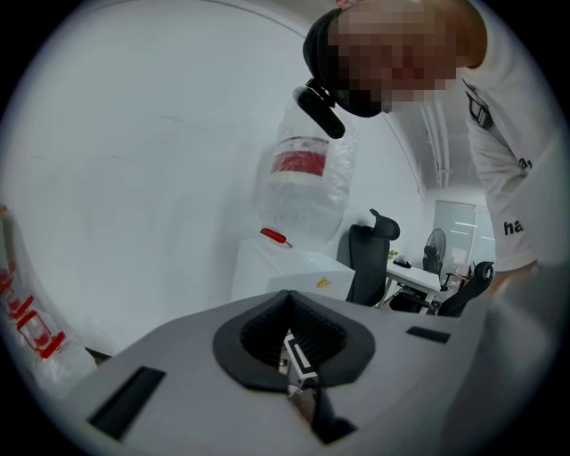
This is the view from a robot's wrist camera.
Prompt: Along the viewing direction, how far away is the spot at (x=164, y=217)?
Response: It's 33.3 cm away.

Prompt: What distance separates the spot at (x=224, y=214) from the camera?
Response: That's 42.3 cm.

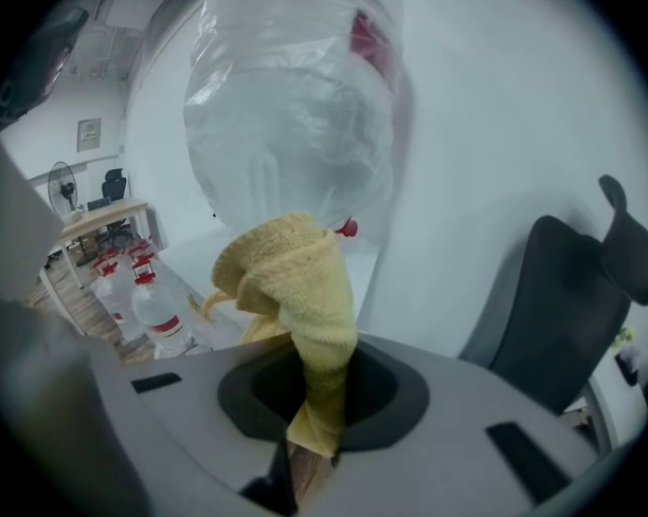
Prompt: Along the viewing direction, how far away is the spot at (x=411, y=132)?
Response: It's 22.1 cm away.

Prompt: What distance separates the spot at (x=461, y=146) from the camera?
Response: That's 19.8 cm.

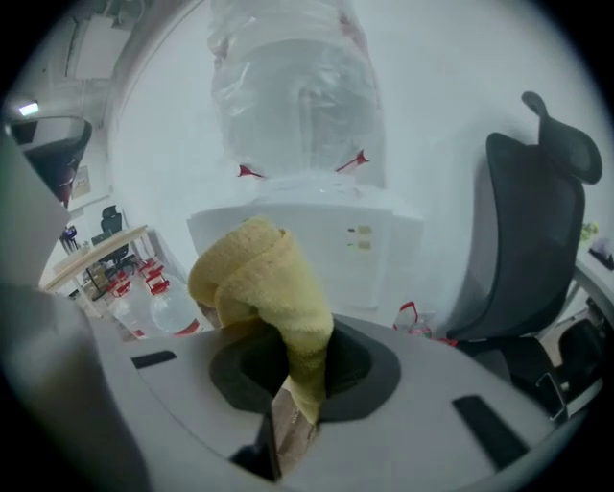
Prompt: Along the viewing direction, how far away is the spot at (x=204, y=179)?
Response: It's 48.3 cm away.

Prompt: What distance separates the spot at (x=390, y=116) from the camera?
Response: That's 24.6 cm.

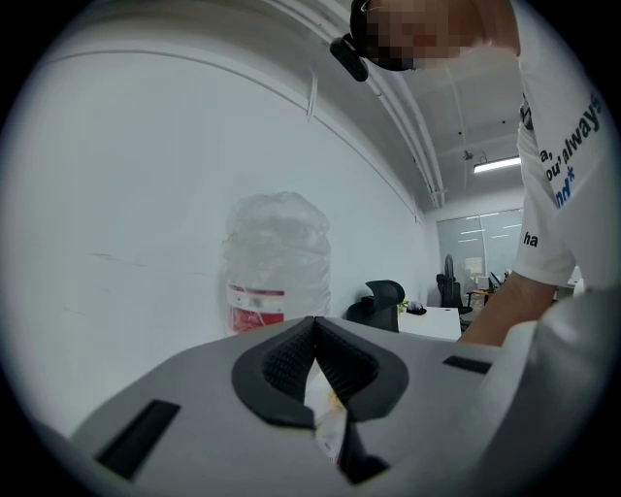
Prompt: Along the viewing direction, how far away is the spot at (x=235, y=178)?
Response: It's 44.0 cm away.

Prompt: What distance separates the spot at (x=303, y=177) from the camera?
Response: That's 64.0 cm.

